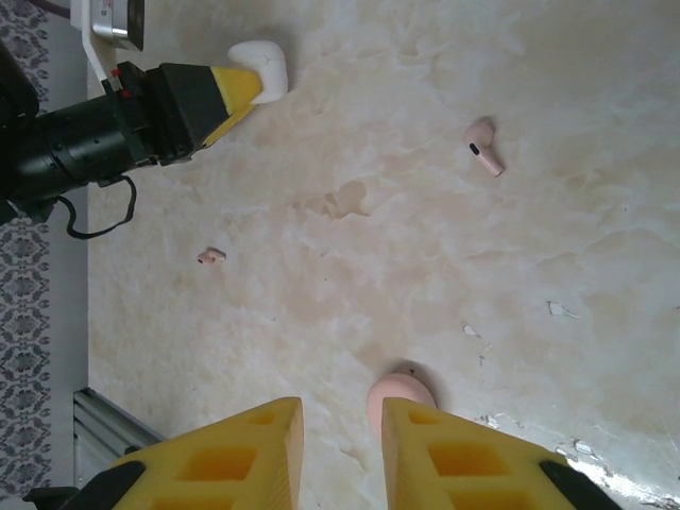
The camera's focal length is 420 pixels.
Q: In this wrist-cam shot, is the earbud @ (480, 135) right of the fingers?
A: Yep.
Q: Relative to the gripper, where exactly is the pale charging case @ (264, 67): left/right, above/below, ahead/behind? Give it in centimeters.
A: 6 cm left / 7 cm up / 29 cm forward.
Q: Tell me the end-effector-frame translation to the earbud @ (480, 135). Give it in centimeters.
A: 8 cm right / 3 cm up / 18 cm forward.
